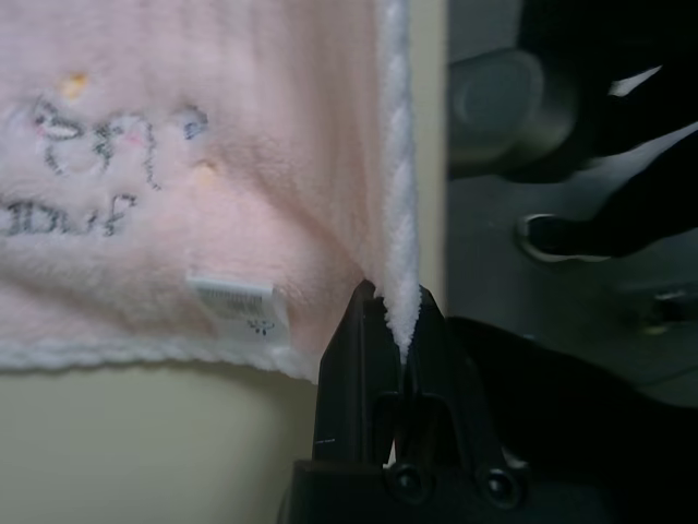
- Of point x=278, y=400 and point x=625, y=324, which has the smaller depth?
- Point x=278, y=400.
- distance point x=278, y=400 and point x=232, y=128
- Approximately 10.6 cm.
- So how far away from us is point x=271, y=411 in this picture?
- Approximately 15.4 cm.
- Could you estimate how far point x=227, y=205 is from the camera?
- Approximately 17.3 cm.
